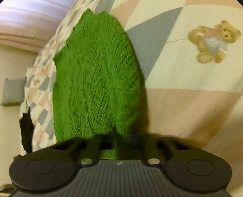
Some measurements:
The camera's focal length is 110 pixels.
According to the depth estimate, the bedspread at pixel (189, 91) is 10.7 centimeters from the camera.
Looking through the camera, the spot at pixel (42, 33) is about 124.2 centimeters away.
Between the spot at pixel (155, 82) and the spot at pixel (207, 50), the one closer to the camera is the spot at pixel (207, 50).
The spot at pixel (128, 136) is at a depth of 10.2 centimeters.
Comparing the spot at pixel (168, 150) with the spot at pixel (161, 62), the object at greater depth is the spot at pixel (161, 62).
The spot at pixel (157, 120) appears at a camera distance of 13.3 centimeters.
